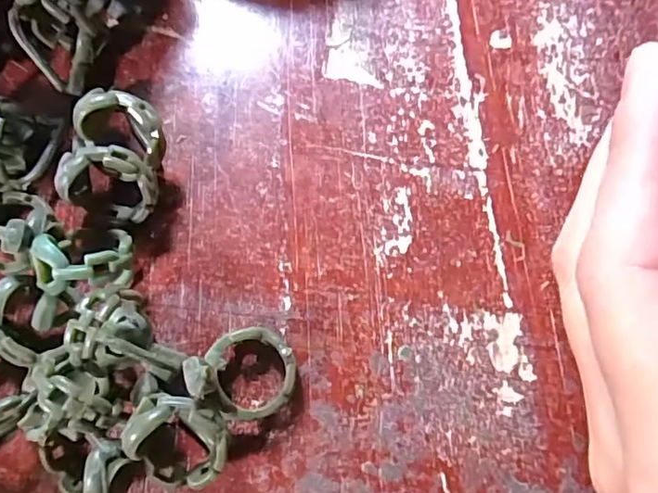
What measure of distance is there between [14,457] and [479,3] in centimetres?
19.8

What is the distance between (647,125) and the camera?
9.6 centimetres

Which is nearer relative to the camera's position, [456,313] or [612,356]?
[612,356]

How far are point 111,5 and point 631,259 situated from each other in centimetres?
16.0

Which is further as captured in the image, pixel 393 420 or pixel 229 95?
pixel 229 95

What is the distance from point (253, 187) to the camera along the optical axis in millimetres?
162

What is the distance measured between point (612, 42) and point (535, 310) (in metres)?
0.092

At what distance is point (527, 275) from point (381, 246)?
0.139 ft

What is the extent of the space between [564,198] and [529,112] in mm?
29

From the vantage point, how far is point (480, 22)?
17.6 centimetres

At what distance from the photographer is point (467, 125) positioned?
0.553 ft

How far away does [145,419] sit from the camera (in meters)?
0.125

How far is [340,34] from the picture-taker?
174mm

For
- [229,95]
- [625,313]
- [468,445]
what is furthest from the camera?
[229,95]

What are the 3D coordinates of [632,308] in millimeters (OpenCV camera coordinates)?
(49, 10, 90)

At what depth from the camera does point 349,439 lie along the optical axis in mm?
147

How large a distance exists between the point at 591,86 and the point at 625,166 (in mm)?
88

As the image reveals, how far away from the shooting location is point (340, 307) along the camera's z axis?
0.155 meters

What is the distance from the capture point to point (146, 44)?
6.76 inches

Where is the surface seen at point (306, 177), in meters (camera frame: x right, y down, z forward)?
(-0.007, -0.021, 0.163)

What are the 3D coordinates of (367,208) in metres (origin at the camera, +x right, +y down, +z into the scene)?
(0.012, -0.011, 0.162)

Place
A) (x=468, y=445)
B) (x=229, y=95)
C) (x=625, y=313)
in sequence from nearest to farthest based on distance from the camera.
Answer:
1. (x=625, y=313)
2. (x=468, y=445)
3. (x=229, y=95)

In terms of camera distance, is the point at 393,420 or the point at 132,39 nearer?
the point at 393,420
